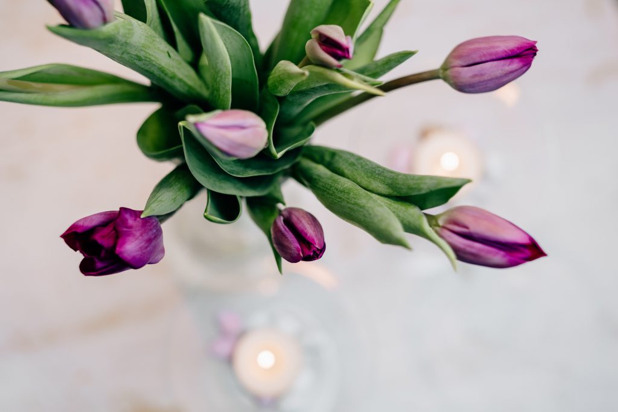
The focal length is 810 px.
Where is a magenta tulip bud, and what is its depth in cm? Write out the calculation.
Pixel: (486, 238)
Edge pixels: (436, 220), (541, 257)
Apparent size = √((541 − 436)² + (257 − 220)²) = 111 px
Actual size ≈ 4.5 cm
Distance = focal length × actual size / apparent size = 810 × 4.5 / 111 = 32.8 cm
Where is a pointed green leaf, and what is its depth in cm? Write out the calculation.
Pixel: (385, 178)
Edge pixels: (303, 153), (451, 196)
Apparent size = √((451 − 303)² + (196 − 153)²) = 154 px
Actual size ≈ 6.8 cm
Distance = focal length × actual size / apparent size = 810 × 6.8 / 154 = 35.8 cm
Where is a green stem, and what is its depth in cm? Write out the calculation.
Pixel: (384, 88)
Edge pixels: (313, 119), (439, 70)
Apparent size = √((439 − 313)² + (119 − 70)²) = 135 px
Actual size ≈ 6.3 cm
Distance = focal length × actual size / apparent size = 810 × 6.3 / 135 = 37.8 cm
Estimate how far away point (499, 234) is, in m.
0.32
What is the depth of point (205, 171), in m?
0.36
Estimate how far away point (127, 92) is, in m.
0.38
